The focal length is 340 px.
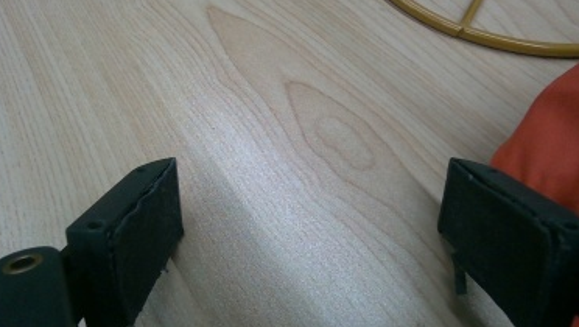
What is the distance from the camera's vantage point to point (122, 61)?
13.3cm

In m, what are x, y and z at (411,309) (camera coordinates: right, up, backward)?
(0.033, -0.039, -0.092)

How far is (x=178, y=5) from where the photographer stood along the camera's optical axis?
150 mm

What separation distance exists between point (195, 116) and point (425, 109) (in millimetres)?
83

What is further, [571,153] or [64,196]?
[64,196]

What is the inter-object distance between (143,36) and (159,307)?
0.108 metres

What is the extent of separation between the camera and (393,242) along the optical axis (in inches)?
3.94

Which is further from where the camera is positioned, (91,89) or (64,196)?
(91,89)

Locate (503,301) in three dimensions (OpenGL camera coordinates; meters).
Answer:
(0.043, -0.027, -0.069)

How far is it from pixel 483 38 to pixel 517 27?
0.070 ft

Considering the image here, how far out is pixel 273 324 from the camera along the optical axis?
0.089 m

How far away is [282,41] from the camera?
0.139 meters

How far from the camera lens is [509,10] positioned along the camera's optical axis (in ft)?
0.490

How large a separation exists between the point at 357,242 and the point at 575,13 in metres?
0.146

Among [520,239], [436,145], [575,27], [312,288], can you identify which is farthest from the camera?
[575,27]

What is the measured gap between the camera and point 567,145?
7.9 cm

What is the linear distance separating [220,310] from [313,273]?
2.7 cm

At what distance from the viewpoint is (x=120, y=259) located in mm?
60

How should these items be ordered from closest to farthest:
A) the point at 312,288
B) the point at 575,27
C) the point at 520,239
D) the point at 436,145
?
the point at 520,239 < the point at 312,288 < the point at 436,145 < the point at 575,27

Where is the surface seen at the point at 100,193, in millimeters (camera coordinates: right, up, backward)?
(-60, -10, -105)

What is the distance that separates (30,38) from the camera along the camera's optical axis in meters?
0.139

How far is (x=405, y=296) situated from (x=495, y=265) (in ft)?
0.097

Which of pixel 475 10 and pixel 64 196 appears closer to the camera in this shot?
pixel 64 196
